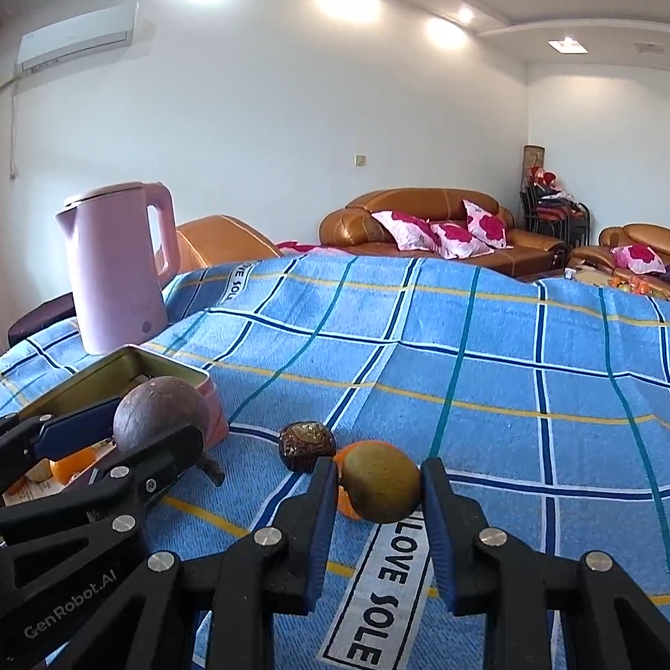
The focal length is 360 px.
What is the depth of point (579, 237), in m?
3.22
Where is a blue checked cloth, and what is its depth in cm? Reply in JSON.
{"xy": [568, 404], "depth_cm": 26.5}
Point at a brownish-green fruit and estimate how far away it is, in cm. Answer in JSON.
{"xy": [379, 480], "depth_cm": 10.7}
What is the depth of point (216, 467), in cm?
15.1
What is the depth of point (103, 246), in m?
0.32
